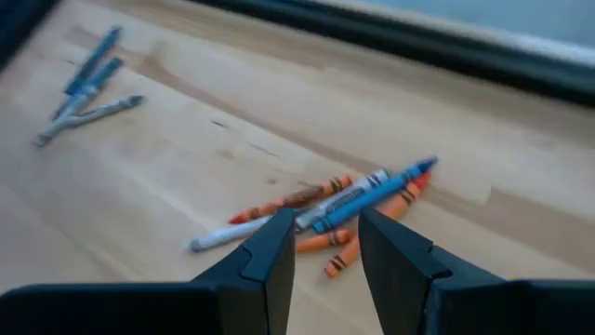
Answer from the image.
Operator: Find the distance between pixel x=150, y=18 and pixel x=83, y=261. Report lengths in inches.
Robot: 9.9 in
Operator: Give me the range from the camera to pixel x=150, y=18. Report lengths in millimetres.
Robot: 322 mm
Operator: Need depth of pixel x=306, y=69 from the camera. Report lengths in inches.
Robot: 9.8 in
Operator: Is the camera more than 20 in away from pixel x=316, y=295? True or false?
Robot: False
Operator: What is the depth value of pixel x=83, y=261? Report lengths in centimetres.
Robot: 24.0 cm
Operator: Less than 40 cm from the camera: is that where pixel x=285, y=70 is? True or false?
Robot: True
